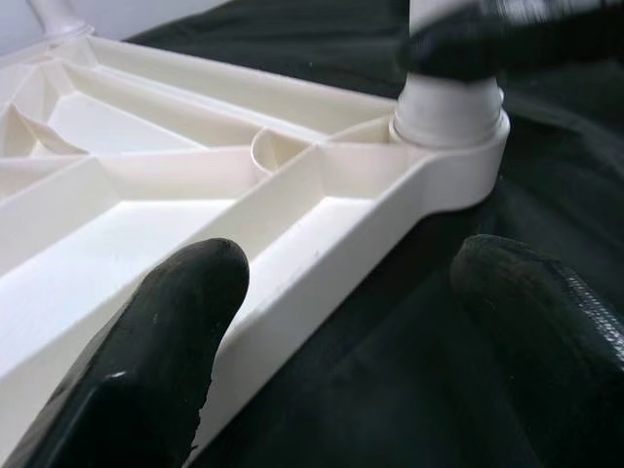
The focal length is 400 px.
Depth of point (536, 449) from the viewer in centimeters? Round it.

I'd estimate 5 centimeters.

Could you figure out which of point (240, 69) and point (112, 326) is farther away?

Probably point (240, 69).

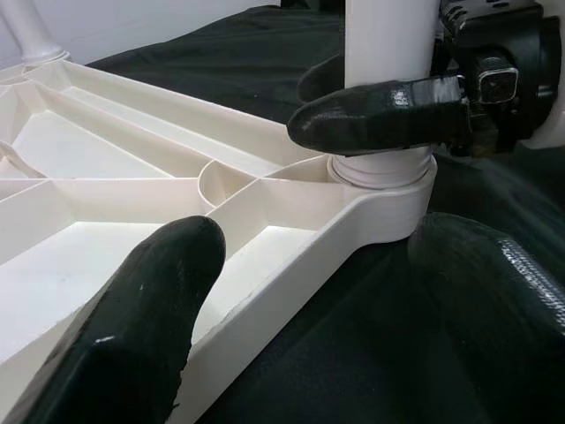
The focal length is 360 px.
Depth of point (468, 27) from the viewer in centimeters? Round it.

I'd estimate 6 centimeters.

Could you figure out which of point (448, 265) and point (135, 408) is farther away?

Probably point (448, 265).

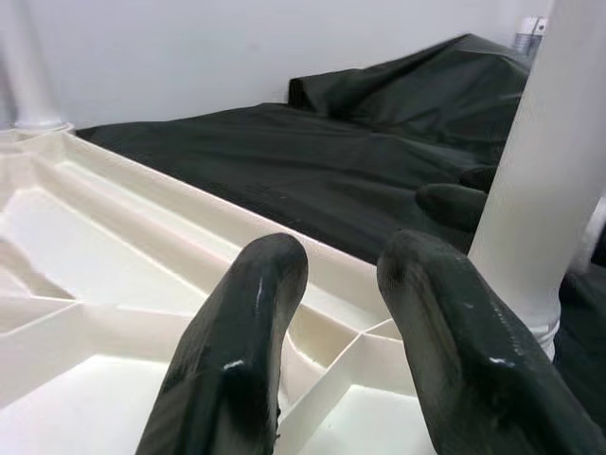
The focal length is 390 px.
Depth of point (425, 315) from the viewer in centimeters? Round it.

I'd estimate 7 centimeters.

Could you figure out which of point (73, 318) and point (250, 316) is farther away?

Probably point (73, 318).

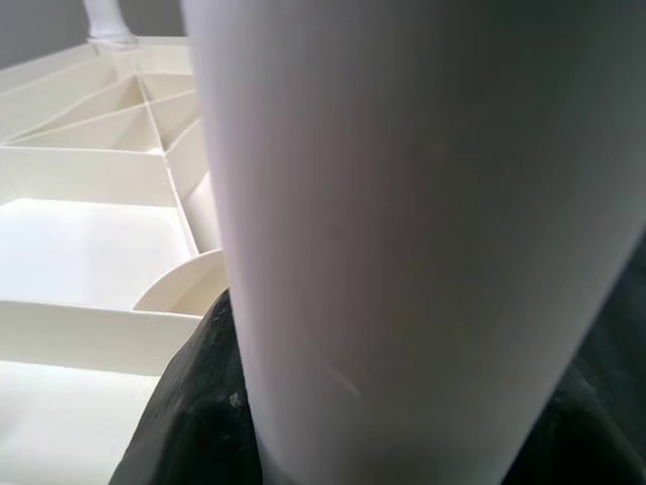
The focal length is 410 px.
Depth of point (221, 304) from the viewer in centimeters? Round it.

I'd estimate 7 centimeters.

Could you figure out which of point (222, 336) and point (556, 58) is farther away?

Probably point (222, 336).

